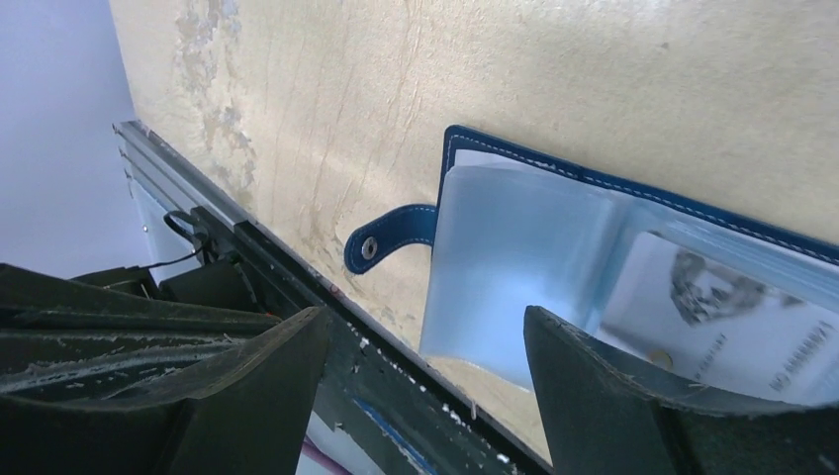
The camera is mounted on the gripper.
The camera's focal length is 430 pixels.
Which edge of the white VIP card at column 695, row 317, right or left as the camera sees it, should a person grab to hold it at the end farthest from the gripper?
=> right
Sorting detections by x descending, would the white VIP card at column 695, row 317 come after or before an object sitting exactly at the image centre?
=> before
